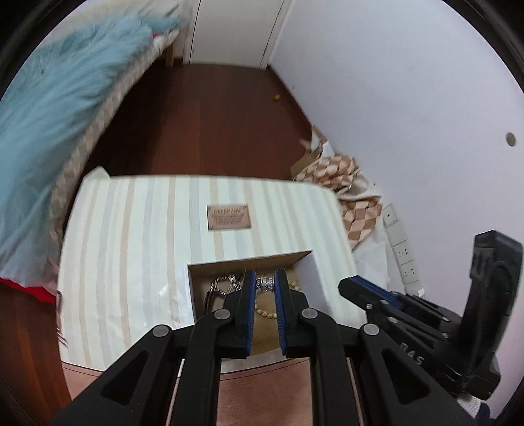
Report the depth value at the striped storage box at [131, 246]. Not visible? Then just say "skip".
Around 27.6 cm.

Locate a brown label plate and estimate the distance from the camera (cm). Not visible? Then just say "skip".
[229, 217], 35.2 cm

